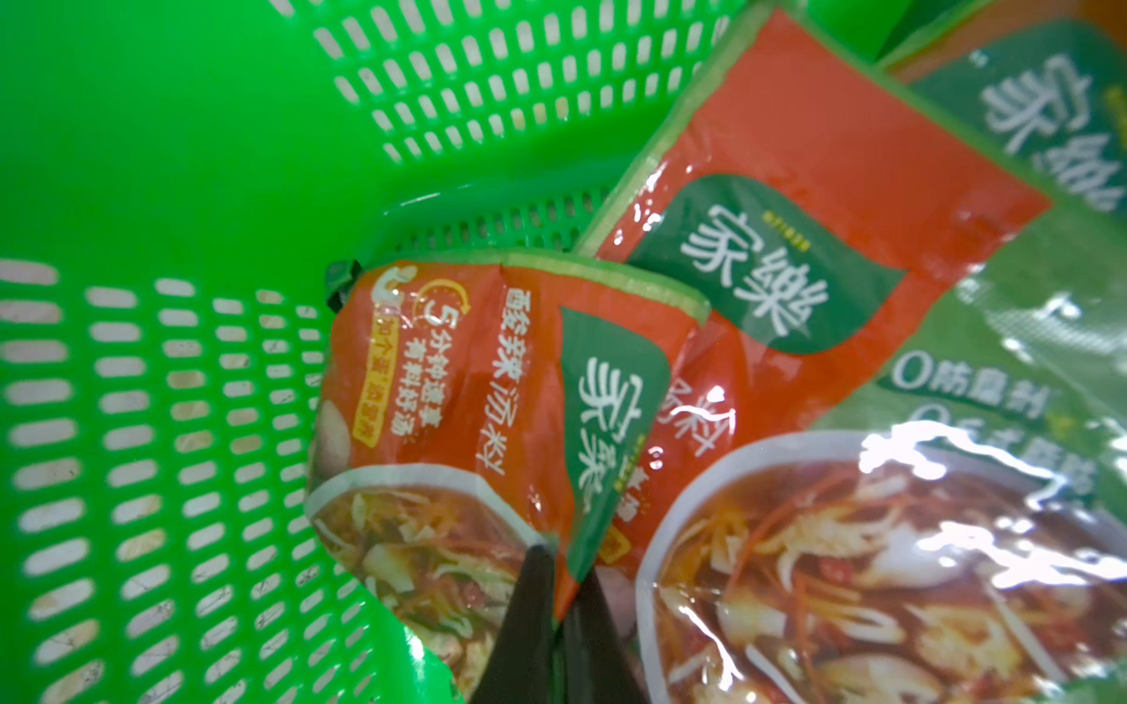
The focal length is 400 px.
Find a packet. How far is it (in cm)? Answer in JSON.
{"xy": [502, 365], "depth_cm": 8.8}
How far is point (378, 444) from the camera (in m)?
0.097
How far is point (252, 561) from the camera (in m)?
0.105
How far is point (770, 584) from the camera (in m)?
0.082
